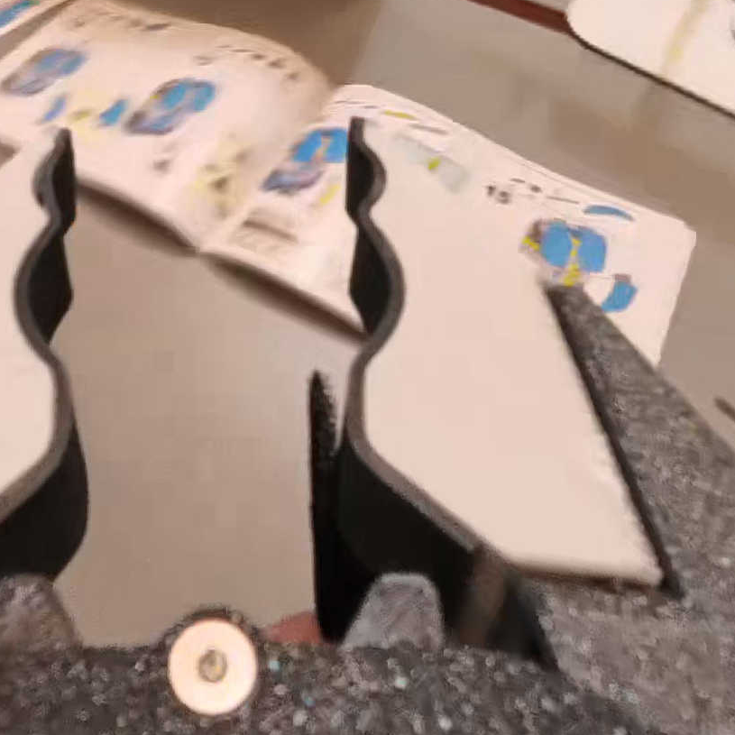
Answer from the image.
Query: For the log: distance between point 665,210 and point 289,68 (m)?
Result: roughly 0.194 metres
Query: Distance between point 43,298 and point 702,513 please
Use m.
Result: roughly 0.078 metres
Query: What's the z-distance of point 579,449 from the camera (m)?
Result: roughly 0.081 metres
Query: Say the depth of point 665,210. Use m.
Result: roughly 0.367 metres
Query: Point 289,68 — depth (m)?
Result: roughly 0.362 metres
